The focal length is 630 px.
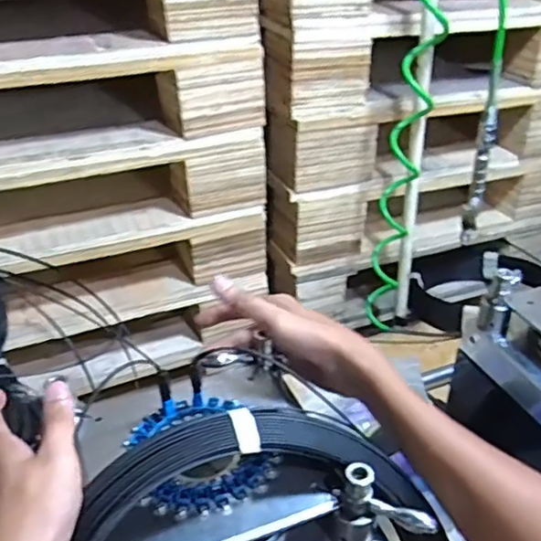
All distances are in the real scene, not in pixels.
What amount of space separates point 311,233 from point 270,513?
64.8 cm

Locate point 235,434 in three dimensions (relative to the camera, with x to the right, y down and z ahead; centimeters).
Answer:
(-2.2, 11.1, 40.8)

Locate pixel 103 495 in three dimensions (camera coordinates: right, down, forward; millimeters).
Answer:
(-104, 143, 385)

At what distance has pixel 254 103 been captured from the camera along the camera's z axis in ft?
2.921

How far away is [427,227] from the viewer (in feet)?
3.938

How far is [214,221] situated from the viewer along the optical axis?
0.960 metres

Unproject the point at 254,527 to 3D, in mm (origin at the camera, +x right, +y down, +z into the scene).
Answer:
(-10, 175, 406)

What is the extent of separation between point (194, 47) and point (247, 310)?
1.471 ft

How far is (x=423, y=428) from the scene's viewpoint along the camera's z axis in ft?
1.406

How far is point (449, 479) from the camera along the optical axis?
1.351ft

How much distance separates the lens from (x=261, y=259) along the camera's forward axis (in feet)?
3.383

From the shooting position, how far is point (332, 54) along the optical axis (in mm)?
908

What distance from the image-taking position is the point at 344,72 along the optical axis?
92.9 centimetres

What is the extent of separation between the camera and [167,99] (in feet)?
2.935
